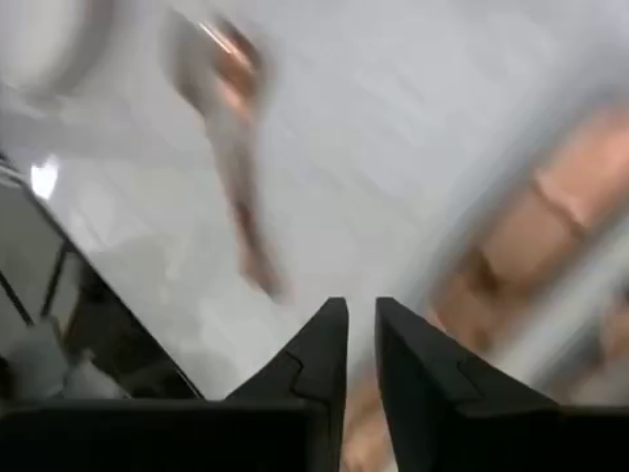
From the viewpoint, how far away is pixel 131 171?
0.343 metres

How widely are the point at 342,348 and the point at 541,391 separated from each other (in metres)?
0.149

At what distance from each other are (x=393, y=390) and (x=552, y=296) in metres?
0.121

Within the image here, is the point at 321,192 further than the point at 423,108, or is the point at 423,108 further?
the point at 321,192

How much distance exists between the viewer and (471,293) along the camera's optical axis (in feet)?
0.630

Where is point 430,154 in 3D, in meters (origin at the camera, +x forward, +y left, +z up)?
(0.211, -0.058, 0.041)

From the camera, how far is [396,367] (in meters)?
0.084

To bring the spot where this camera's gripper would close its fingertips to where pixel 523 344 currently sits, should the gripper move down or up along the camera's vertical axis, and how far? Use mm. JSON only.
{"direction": "down", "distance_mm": 28}

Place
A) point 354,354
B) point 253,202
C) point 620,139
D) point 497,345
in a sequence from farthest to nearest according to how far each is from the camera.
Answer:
point 253,202 → point 354,354 → point 497,345 → point 620,139

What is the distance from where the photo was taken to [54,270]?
42.0cm

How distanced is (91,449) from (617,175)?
0.622ft

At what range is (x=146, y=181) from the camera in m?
0.333

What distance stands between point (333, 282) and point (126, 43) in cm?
25.8

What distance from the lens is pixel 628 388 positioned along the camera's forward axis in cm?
16.9

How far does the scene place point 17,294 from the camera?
18.43 inches

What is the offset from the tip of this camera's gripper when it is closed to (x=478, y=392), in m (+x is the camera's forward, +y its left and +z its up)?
(-0.049, -0.011, -0.003)

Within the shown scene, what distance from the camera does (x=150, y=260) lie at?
0.336m

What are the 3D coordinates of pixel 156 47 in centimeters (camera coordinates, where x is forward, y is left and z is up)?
(31.7, 11.8, 14.1)

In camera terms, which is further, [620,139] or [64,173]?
[64,173]

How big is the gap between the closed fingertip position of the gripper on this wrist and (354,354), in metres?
0.140

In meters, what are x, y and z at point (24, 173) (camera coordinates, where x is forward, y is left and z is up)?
(0.442, 0.303, 0.065)

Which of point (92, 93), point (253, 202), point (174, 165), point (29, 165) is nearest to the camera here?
point (253, 202)

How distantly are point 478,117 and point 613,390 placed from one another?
0.131m

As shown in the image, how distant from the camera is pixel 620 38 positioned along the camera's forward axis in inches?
6.53

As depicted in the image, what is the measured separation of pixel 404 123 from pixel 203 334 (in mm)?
202

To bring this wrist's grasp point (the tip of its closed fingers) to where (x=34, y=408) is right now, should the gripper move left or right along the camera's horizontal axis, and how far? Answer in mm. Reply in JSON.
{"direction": "left", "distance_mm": 35}
